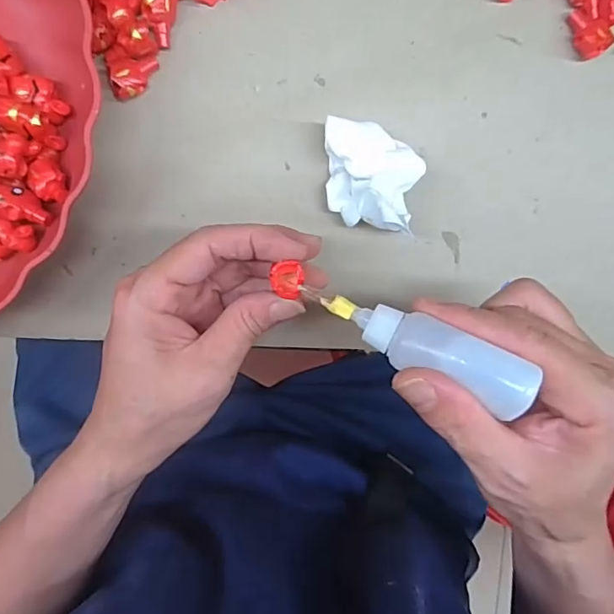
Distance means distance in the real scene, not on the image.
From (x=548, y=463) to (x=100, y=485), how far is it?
0.185 metres

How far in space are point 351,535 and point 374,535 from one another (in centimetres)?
1.6

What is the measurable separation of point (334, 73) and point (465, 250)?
0.119 metres

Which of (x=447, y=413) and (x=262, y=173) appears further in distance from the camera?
(x=262, y=173)

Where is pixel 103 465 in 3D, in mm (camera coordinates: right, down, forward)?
(-90, 70, 224)

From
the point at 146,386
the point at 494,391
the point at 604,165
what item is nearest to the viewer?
the point at 494,391

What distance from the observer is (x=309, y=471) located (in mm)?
377

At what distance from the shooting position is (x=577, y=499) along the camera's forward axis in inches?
7.66

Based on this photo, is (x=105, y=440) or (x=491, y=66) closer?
(x=105, y=440)

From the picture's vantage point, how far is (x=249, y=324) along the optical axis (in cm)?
22.4

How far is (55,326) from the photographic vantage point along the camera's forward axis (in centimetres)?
26.8

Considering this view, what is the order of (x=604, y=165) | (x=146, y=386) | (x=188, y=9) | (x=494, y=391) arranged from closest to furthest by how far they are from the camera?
(x=494, y=391)
(x=146, y=386)
(x=188, y=9)
(x=604, y=165)

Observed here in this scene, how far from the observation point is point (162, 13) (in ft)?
0.804

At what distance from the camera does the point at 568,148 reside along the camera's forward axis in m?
0.289

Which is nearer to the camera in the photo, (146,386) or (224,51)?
(146,386)

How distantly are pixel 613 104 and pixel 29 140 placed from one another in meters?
0.307

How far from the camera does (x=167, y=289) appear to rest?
8.18 inches

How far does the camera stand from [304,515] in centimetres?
32.6

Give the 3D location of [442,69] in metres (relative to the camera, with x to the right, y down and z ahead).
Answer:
(0.072, -0.127, 0.277)

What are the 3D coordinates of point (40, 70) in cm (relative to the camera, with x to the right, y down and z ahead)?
(-13.1, -11.6, 24.6)

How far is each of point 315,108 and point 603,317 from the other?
204 millimetres

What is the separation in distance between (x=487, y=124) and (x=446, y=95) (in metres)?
0.027

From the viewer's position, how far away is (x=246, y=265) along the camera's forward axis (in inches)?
9.66
